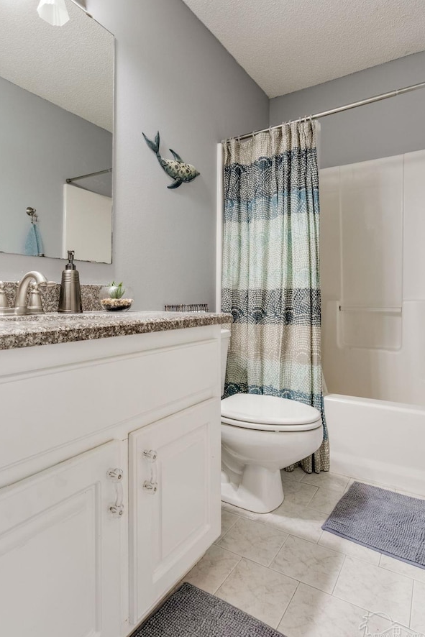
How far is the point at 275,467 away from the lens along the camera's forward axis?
1584mm

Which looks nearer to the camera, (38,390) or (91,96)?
(38,390)

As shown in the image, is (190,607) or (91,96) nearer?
(190,607)

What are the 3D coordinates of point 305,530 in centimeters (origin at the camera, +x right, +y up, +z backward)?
(37, -84, -150)

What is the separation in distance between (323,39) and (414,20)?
472 millimetres

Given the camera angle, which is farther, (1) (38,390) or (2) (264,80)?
(2) (264,80)

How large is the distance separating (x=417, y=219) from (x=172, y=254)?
1.57 metres

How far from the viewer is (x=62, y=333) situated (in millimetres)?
688

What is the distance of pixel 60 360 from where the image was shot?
2.32 ft

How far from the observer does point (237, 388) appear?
7.04 ft

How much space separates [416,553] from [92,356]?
136 cm

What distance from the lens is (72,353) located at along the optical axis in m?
0.73

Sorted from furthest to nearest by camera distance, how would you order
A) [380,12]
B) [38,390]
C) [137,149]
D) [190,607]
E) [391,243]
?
1. [391,243]
2. [380,12]
3. [137,149]
4. [190,607]
5. [38,390]

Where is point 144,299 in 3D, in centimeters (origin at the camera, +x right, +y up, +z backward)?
(-31, 9, -170)

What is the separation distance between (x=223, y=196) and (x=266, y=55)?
959 millimetres

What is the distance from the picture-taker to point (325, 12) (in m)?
1.97

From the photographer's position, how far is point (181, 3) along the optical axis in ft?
6.23

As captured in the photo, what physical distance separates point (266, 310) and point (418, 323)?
101 cm

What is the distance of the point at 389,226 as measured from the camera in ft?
7.94

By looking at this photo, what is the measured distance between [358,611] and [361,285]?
1.87m

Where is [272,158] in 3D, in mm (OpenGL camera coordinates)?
(324, 869, -2035)

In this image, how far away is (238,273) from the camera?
2169 millimetres

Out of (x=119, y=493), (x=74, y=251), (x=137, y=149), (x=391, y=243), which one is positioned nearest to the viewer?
(x=119, y=493)
